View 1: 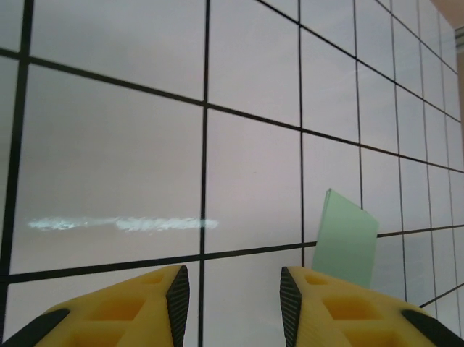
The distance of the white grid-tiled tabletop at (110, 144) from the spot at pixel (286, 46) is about 18 cm.
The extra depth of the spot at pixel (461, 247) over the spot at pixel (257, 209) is 29 cm.
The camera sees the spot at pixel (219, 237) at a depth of 19 cm.
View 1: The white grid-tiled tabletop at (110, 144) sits 15 cm from the camera.
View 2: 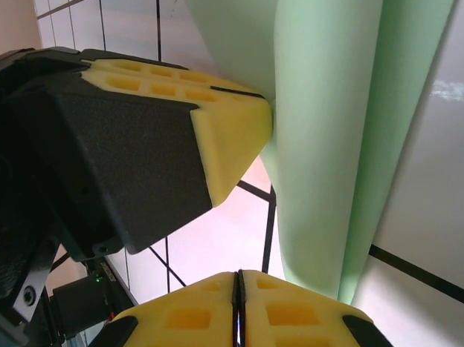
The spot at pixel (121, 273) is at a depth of 35 cm.
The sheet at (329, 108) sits 8 cm from the camera.
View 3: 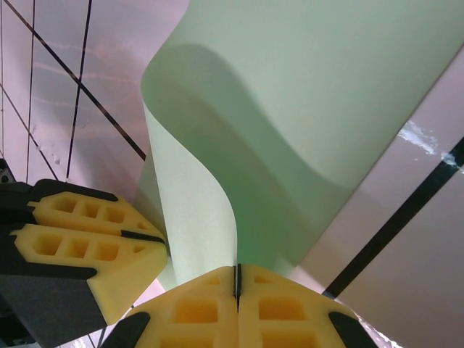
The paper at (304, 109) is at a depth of 9 cm.
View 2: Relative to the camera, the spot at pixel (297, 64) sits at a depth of 8 cm.
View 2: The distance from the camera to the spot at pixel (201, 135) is 8 cm.
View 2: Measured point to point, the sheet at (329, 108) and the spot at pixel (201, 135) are 4 cm apart.
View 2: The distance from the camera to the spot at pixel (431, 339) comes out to 8 cm.
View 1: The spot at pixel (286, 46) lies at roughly 25 cm from the camera.
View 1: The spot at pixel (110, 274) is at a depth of 15 cm.
